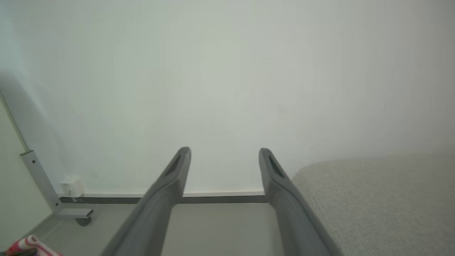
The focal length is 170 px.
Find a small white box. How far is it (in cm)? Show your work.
Position in the image: (73, 187)
Edge pixels: (69, 178), (76, 197)
Size in pixels = √((76 − 69)² + (197 − 178)²) = 20 px
Real size ≈ 10.3 cm
Depth = focal length × real size / size in pixels = 170 × 10.3 / 20 = 87.6 cm
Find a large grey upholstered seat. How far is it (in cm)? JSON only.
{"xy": [381, 200], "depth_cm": 28.5}
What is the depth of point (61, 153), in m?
0.822
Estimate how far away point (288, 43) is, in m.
0.549
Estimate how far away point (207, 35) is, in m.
0.567
